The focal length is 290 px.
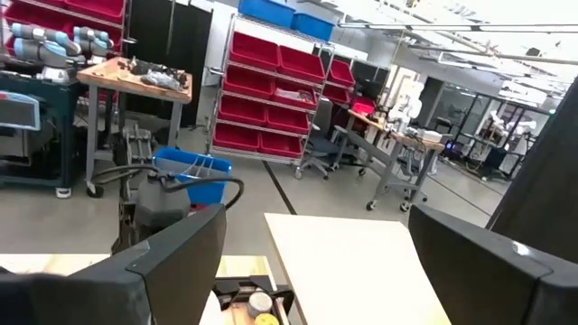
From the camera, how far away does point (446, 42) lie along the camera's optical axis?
5581 millimetres

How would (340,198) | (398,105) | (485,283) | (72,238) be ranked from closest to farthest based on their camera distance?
(485,283) → (72,238) → (398,105) → (340,198)

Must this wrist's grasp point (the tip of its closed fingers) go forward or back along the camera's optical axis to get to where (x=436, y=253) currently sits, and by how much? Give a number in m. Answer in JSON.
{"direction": "back", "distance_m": 0.020}

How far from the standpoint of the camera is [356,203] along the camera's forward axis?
361.3 centimetres

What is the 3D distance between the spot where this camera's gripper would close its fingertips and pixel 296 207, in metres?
3.046

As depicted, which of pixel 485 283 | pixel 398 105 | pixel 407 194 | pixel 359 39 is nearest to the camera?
pixel 485 283

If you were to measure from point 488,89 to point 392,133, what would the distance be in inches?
158.93

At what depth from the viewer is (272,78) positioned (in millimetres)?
3466

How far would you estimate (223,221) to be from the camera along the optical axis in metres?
0.103

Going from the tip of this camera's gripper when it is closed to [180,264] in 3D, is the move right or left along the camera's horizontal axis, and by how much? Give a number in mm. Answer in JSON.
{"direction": "left", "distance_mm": 38}

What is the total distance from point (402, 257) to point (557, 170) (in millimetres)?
613

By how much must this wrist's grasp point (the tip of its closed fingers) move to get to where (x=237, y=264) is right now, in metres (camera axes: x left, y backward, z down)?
(0.176, -0.808, 0.295)

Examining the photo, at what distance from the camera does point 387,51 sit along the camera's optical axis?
575.6 centimetres

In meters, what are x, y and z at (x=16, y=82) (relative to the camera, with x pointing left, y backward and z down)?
(1.757, -1.862, -0.524)

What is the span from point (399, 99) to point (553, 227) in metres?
2.492

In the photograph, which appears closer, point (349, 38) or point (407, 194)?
point (407, 194)

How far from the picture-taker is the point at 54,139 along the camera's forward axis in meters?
2.227

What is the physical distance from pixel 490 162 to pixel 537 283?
23.899ft

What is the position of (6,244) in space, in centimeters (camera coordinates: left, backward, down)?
(167.8, -171.8, 47.2)

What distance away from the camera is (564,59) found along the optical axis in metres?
4.641

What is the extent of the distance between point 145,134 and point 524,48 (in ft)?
21.865

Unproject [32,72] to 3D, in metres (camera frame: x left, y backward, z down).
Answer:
(1.742, -1.959, -0.620)

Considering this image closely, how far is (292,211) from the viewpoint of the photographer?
9.909ft

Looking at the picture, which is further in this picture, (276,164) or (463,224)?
(276,164)

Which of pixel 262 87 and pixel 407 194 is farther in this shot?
pixel 407 194

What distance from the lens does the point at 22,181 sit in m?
2.121

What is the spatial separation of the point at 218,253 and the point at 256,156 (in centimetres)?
358.0
